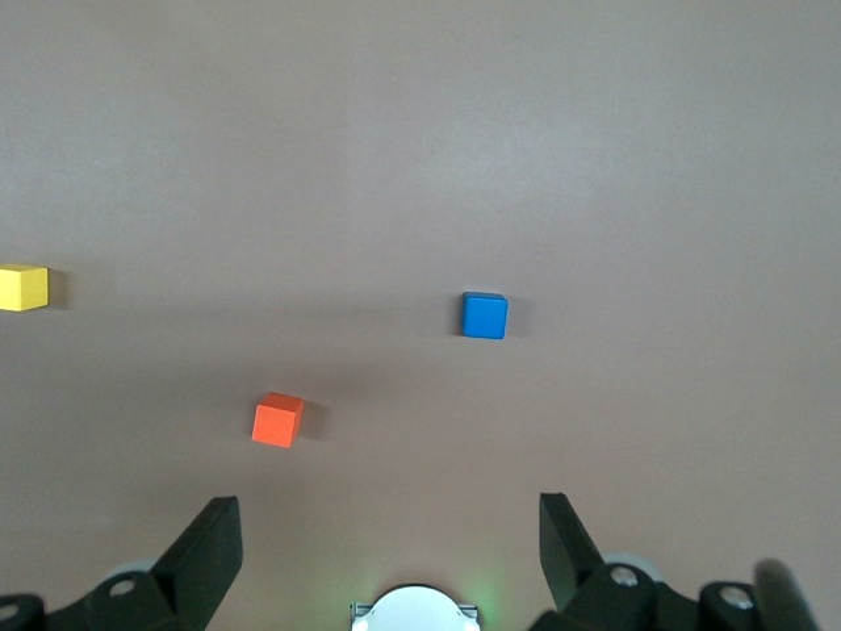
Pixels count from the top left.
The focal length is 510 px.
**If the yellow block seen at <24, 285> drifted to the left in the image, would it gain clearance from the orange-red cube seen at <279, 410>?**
Yes.

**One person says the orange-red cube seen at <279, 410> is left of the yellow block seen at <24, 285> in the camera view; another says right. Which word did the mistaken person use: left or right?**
Left.

